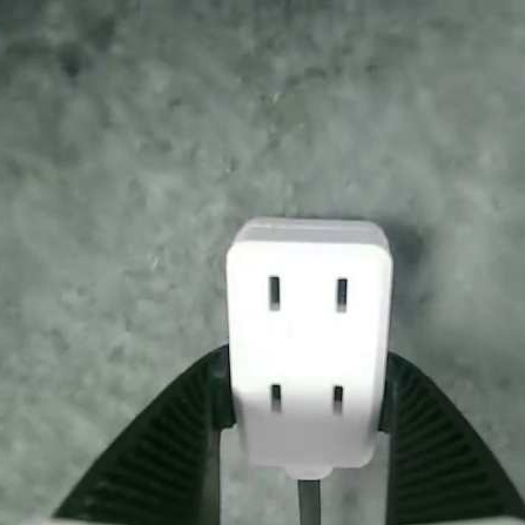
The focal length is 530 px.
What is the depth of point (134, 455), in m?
0.091
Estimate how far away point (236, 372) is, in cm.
11.0
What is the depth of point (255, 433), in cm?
11.6
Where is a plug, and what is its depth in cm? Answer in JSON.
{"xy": [308, 281], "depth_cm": 10.1}
